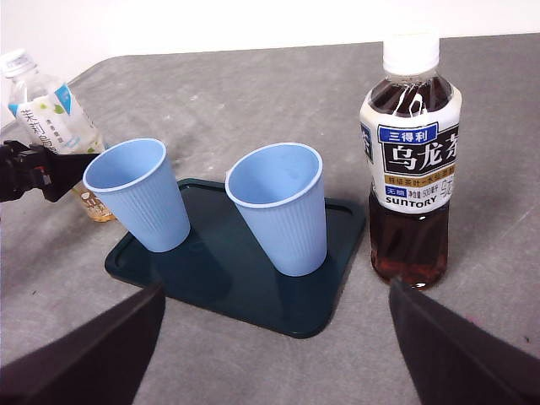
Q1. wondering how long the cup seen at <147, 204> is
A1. 12.2 cm

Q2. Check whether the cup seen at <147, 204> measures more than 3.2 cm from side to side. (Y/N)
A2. Y

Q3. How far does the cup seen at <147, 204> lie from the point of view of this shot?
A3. 37.2 cm

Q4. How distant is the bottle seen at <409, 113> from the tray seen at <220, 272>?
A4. 24.8 cm

